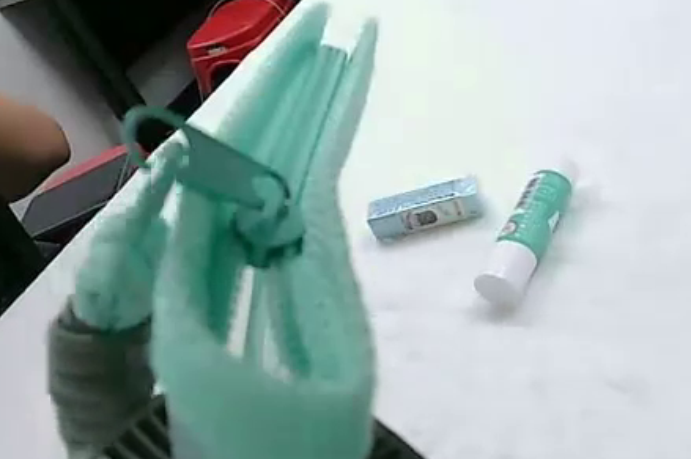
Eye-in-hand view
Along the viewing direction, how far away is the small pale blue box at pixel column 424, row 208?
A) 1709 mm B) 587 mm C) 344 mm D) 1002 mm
C)
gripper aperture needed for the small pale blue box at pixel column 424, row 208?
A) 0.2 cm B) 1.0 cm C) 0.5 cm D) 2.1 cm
D)
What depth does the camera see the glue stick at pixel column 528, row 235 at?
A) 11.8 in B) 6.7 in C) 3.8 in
A)
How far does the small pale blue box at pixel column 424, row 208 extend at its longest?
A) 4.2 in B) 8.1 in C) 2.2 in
C)
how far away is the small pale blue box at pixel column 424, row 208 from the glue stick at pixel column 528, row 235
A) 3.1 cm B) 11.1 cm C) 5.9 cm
C)
